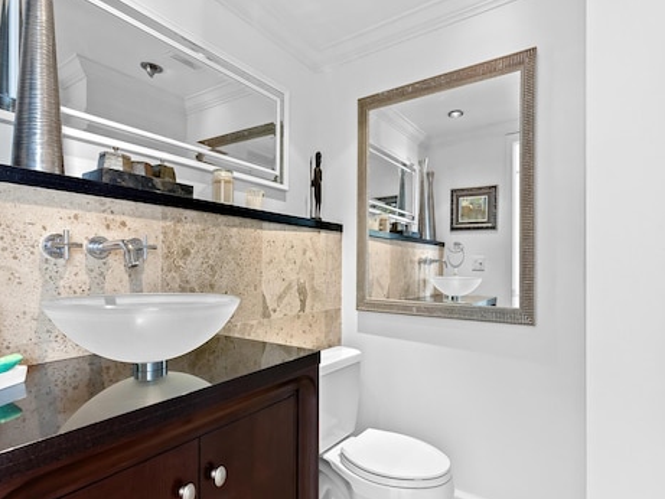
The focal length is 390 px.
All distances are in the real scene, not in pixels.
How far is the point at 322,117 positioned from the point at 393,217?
0.72m

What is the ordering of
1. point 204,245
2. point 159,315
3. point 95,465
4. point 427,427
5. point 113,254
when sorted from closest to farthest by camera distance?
point 95,465
point 159,315
point 113,254
point 204,245
point 427,427

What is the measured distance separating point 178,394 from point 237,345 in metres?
0.47

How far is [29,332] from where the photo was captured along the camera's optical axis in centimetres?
105

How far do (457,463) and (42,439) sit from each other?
1635 mm

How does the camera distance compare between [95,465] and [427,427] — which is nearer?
[95,465]

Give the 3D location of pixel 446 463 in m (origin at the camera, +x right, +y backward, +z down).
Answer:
(0.43, -1.39, 0.80)

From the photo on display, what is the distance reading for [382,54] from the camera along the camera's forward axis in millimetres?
2016

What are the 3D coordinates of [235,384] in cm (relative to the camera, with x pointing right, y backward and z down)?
(-20, -84, 29)

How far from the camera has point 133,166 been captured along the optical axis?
1317 mm

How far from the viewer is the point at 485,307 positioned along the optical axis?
164 centimetres

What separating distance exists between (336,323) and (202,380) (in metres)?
1.28

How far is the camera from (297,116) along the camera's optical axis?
2.08 m

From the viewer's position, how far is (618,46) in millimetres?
837

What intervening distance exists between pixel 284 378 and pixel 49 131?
0.87 m

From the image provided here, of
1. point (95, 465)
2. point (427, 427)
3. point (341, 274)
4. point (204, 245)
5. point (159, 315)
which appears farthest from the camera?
point (341, 274)

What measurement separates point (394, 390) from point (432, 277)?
59 centimetres

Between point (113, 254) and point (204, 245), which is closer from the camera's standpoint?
point (113, 254)

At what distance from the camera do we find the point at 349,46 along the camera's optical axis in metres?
2.06

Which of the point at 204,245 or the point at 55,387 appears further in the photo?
the point at 204,245

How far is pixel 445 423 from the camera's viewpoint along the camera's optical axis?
1.73 m

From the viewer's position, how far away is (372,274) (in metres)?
2.01

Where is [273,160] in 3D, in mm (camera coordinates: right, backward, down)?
(-273, -1919, -423)
